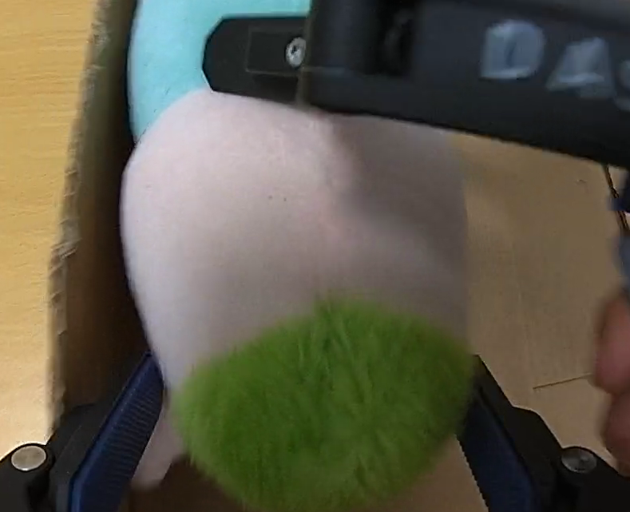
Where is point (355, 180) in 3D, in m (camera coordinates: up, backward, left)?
(0.015, -0.094, -0.008)

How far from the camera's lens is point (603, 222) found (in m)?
0.259

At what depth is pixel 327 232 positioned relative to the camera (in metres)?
0.092

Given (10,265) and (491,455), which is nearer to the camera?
(491,455)

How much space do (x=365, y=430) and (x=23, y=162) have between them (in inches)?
8.39

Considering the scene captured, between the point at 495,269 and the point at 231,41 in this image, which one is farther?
the point at 495,269

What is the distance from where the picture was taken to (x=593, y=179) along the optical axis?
26.7 cm

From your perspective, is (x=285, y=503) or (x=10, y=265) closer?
(x=285, y=503)

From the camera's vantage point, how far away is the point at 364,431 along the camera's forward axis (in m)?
0.084

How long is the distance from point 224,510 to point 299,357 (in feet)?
0.414

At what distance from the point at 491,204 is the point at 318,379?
0.626 ft

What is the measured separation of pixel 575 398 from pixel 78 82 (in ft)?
1.012

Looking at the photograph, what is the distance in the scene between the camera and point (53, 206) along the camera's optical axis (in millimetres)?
207

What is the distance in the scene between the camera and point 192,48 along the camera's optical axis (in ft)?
0.344

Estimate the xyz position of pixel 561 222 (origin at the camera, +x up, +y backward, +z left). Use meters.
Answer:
(0.017, -0.252, -0.139)

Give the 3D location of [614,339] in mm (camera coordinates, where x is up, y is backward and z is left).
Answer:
(-20, -99, -70)

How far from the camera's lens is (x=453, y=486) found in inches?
7.66

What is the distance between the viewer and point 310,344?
0.087 meters

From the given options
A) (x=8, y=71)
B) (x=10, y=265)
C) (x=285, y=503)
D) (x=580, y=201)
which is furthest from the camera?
(x=580, y=201)

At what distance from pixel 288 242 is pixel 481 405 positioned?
54 mm

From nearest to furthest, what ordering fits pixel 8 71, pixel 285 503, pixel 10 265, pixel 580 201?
pixel 285 503, pixel 10 265, pixel 8 71, pixel 580 201

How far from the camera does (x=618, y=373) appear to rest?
98mm

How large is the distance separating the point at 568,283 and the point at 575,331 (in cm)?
2.6
